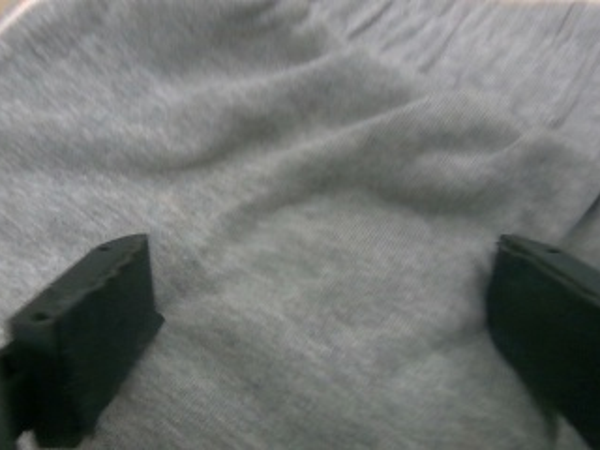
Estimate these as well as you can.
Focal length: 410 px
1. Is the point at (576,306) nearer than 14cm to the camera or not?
Yes
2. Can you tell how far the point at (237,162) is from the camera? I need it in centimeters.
Approximately 12.2cm
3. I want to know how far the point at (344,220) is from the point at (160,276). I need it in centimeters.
Approximately 5.2cm
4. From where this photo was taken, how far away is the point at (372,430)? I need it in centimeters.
Approximately 10.1cm
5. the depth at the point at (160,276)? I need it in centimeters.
Approximately 9.5cm
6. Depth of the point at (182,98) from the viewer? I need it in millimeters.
Approximately 138mm
